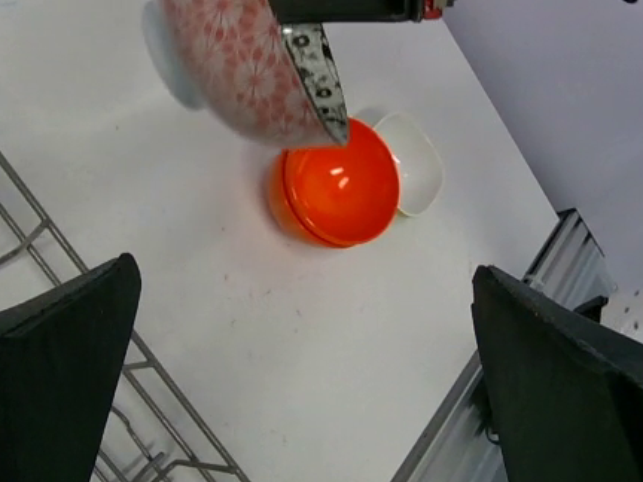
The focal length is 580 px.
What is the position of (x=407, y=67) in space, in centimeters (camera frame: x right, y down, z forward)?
(10.7, -21.6, 71.4)

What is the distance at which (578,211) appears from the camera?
0.874 m

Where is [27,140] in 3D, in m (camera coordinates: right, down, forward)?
(-0.216, -0.074, 0.424)

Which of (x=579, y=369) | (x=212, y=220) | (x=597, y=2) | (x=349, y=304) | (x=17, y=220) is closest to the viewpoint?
(x=579, y=369)

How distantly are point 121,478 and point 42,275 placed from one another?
0.150m

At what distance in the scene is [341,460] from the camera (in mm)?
530

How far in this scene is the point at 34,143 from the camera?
16.80 inches

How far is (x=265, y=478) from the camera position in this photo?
18.95 inches

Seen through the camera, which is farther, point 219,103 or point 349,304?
point 349,304

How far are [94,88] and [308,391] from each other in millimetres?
314

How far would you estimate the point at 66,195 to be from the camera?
433mm

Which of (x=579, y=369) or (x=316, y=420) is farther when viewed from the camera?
(x=316, y=420)

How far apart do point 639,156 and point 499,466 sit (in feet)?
1.459

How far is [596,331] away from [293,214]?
1.292 ft

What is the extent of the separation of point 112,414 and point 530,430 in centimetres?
37.3

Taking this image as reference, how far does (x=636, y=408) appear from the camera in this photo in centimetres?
7.1

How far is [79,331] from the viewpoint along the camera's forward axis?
0.117 metres

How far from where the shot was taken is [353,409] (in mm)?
550

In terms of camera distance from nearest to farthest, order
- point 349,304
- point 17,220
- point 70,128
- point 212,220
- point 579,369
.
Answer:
point 579,369 < point 17,220 < point 70,128 < point 212,220 < point 349,304

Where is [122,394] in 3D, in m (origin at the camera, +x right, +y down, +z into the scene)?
(-0.143, 0.111, 0.428)

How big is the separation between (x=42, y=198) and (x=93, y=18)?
0.536ft

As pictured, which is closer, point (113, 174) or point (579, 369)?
point (579, 369)

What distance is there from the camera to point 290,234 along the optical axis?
21.66 inches
